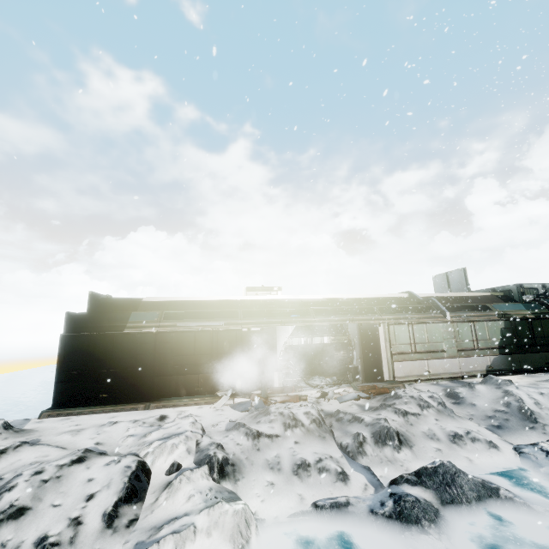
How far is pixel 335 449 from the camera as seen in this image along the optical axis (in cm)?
759

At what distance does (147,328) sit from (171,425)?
5039 mm

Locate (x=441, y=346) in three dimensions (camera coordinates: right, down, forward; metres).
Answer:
(8.37, 3.59, 13.77)

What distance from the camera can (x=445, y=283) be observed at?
23688 millimetres

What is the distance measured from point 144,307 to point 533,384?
1833 cm

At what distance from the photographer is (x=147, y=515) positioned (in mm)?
5246

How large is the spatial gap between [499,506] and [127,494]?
7581 millimetres

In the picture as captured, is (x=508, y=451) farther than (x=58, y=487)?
Yes

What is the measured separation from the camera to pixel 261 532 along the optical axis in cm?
527

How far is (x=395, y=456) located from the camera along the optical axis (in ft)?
24.1

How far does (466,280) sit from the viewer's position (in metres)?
21.7

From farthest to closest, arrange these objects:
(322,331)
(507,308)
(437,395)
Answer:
1. (322,331)
2. (507,308)
3. (437,395)

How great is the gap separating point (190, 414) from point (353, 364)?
715cm

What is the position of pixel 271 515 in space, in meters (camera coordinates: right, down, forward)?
(-0.06, 4.91, 5.60)

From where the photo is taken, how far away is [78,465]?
6.05 metres

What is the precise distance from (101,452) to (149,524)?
2550 millimetres

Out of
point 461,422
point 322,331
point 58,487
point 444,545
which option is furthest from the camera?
point 322,331

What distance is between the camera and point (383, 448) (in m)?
7.52

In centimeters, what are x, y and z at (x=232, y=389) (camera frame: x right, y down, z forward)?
(-175, 475, 1130)

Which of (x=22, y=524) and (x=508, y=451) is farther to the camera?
(x=508, y=451)

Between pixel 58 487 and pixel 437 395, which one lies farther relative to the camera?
pixel 437 395

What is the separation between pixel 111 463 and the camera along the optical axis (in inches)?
241

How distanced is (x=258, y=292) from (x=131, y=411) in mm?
10162
